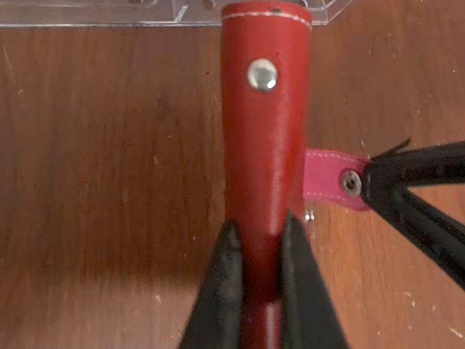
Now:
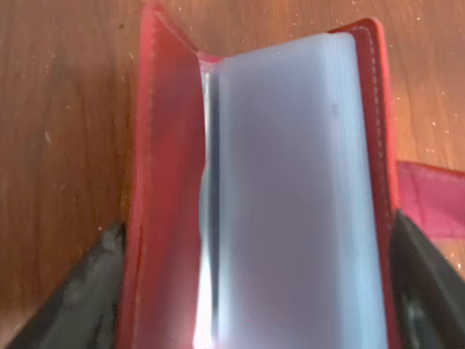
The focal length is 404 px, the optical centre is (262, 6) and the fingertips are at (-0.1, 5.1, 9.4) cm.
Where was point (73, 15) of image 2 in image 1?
[172, 64]
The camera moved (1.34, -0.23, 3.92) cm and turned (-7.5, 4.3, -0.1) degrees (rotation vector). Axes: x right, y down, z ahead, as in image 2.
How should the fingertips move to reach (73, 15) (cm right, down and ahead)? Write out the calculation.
Same point in image 1: (172, 64)
Lens distortion: small
With the camera's turn undone = (172, 64) rotated by (7.5, -4.3, 0.1) degrees = (141, 11)
Parallax in x = 141 - 73 = 68 px
Pixels from centre = 141 - 262 = -121 px
Depth = (focal length · move right - pixels from centre · move ahead) / parallax = (404 · 1.34 - (-121) · 3.92) / 68 = (541.36 - (-474.32)) / 68 = 1015.68 / 68 = 14.9 cm
Right of the camera = (x - centre x) · depth / focal length = (73 - 262) · 14.9 / 404 = -7.0 cm
Down from the camera = (y - centre y) · depth / focal length = (15 - 6) · 14.9 / 404 = 0.3 cm
From the fingertips = (right, down, depth) - fingertips = (-7.0, 0.3, 14.9) - (-0.1, 5.1, 9.4) = (-6.9, -4.8, 5.5) cm
Between the fingers? no
